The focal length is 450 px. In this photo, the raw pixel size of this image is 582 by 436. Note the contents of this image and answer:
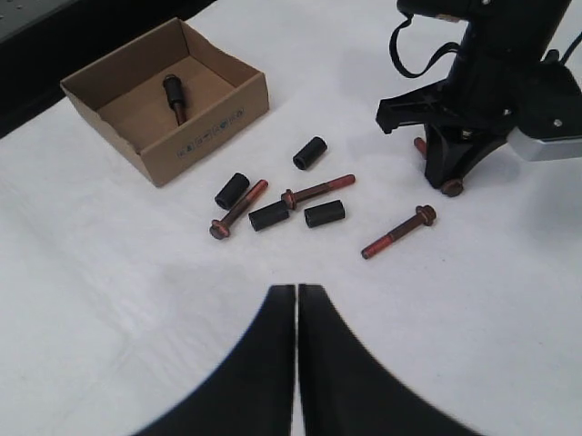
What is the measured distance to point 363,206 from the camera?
16.14 inches

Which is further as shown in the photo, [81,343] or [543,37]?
[81,343]

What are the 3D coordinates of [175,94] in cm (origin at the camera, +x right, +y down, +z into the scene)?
(-12.7, -11.4, 49.0)

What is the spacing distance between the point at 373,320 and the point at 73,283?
9.98 inches

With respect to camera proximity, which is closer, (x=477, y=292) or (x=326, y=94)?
(x=477, y=292)

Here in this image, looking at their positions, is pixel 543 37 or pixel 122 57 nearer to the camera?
pixel 543 37

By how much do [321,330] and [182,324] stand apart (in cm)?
29.3

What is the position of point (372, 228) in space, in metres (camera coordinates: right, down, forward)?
(0.071, 0.026, 0.396)

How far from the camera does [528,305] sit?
34.5 centimetres

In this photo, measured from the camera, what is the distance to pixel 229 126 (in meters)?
0.458

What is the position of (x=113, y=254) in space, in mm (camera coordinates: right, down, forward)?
(-158, 50, 400)

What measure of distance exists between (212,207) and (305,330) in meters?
0.338

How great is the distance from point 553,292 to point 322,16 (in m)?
0.416

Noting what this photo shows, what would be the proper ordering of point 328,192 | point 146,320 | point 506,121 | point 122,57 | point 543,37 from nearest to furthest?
point 543,37
point 506,121
point 146,320
point 328,192
point 122,57

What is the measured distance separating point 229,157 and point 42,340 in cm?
22.6

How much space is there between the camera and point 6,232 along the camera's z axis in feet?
1.383

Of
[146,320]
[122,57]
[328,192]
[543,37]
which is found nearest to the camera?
[543,37]

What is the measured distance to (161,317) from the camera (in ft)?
1.192

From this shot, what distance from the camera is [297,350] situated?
0.354ft

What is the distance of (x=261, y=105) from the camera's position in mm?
475

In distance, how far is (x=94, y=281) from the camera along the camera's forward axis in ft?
1.270

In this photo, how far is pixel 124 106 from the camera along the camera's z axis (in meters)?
0.508

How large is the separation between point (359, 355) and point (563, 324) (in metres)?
0.322
